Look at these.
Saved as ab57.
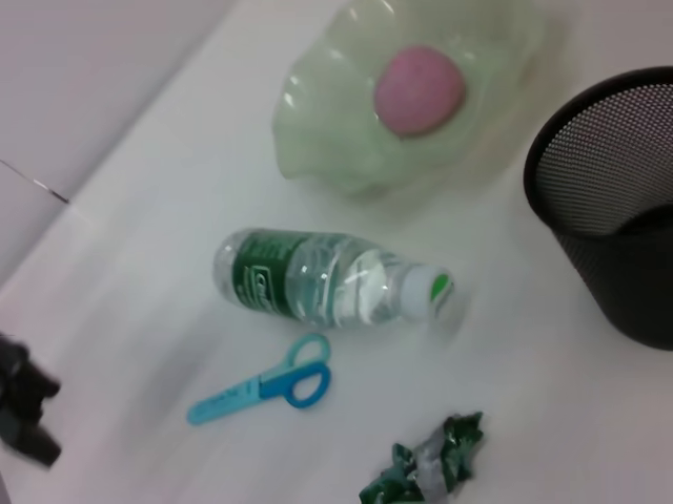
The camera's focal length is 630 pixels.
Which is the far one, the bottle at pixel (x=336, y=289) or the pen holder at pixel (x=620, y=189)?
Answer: bottle
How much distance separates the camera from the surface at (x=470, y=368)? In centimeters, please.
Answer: 35.3
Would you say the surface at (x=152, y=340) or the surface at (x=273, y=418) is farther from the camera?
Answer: surface at (x=152, y=340)
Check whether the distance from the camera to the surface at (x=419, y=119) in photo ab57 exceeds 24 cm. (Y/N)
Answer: Y
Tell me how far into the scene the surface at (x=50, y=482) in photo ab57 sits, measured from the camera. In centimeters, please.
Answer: 51.4
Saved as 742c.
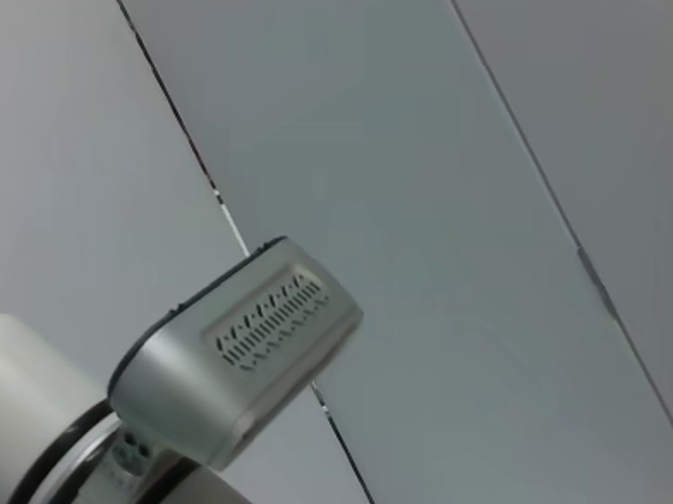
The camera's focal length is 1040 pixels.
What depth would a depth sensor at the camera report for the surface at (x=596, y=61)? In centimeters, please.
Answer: 57.7
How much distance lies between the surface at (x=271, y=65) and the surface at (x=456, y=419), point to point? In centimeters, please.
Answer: 31.7
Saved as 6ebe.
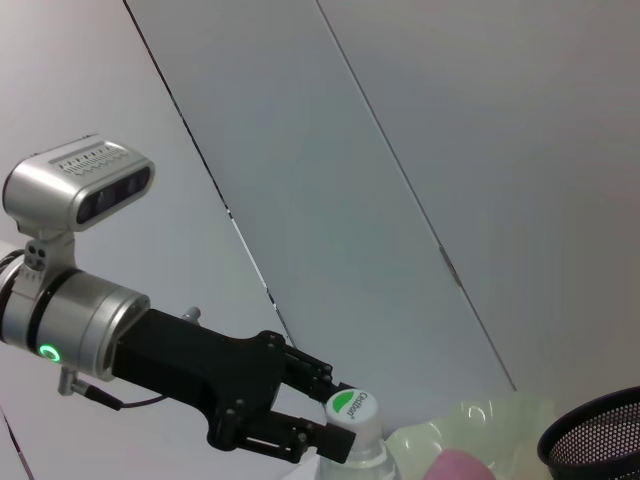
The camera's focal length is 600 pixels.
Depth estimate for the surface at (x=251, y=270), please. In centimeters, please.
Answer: 96.7
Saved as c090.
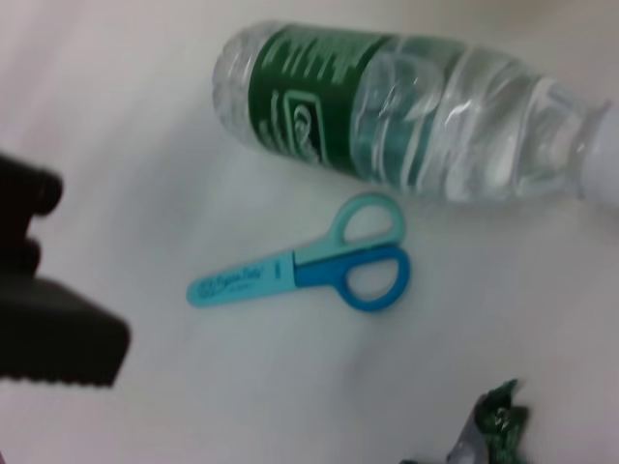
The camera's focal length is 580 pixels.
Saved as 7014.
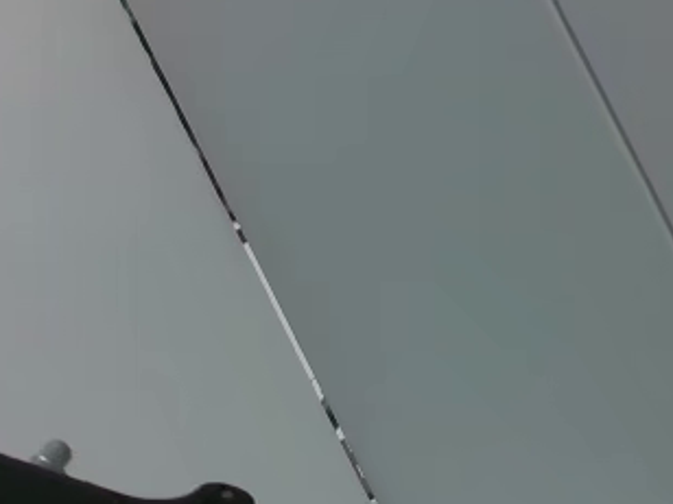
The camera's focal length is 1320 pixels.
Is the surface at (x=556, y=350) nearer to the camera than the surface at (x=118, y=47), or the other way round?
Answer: surface at (x=556, y=350)
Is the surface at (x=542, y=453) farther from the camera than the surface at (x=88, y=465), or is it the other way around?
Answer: surface at (x=88, y=465)
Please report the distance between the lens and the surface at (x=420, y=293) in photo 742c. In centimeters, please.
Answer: 79.0
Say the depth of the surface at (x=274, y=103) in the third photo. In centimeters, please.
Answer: 77.8
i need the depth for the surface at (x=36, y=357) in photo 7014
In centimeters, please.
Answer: 88.9
